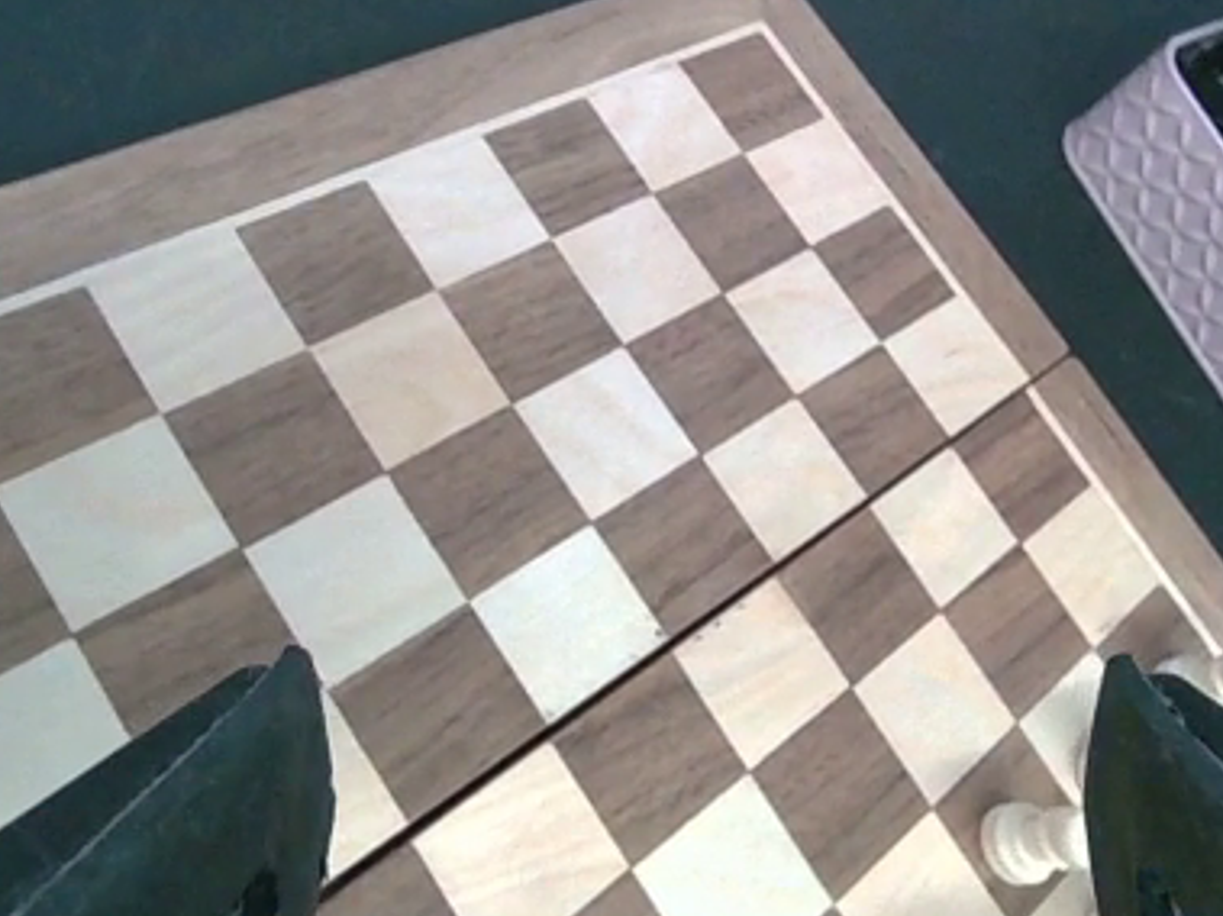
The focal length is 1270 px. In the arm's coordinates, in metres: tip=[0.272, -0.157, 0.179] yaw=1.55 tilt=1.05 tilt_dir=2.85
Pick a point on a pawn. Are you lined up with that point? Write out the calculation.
Pawn: at (1034, 843)
Going straight down, the gripper lands at: (344, 910)
Error right in the picture ≈ 0.131 m
Error up in the picture ≈ 0.018 m
Picture right, in the arm's axes = (cos(yaw), sin(yaw)) = (cos(1.55), sin(1.55)) = (0.021, 1.000)
Picture up, in the arm's axes = (-sin(yaw), cos(yaw)) = (-1.000, 0.021)
Move = error right × picture right + error up × picture up = 0.131 × (0.021, 1.000) + 0.018 × (-1.000, 0.021) = (-0.015, 0.131) m
Target = tip + move = (0.272, -0.157) + (-0.015, 0.131) = (0.257, -0.026) m
Length of the move = √((-0.015)² + 0.131²) = 0.132 m
Lined up (within 0.02 m)? 0.132 ≥ 0.02, so no
